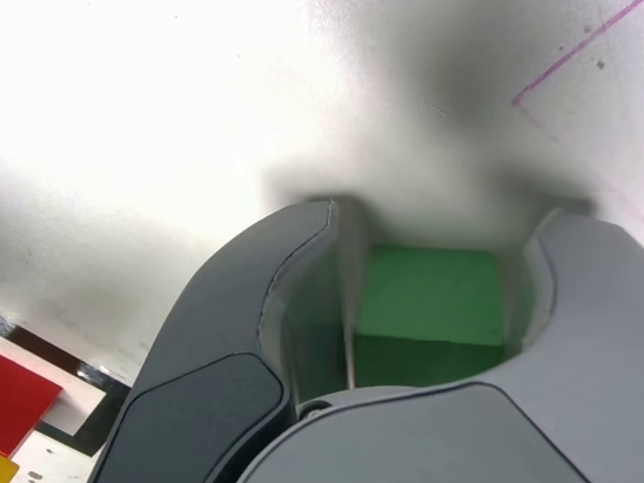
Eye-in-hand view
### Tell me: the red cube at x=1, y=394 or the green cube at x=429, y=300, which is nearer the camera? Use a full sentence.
Of the red cube at x=1, y=394 and the green cube at x=429, y=300, the camera is closer to the green cube.

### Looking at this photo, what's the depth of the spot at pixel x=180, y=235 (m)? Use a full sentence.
The spot at pixel x=180, y=235 appears at a camera distance of 0.167 m.

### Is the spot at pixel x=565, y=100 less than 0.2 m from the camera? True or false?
true

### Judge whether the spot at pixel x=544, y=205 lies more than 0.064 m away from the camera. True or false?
true

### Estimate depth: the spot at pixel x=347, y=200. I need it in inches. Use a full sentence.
Along the camera's viewing axis, the spot at pixel x=347, y=200 is 5.6 in out.

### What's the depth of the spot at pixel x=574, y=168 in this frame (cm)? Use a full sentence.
The z-distance from the camera to the spot at pixel x=574, y=168 is 12.3 cm.

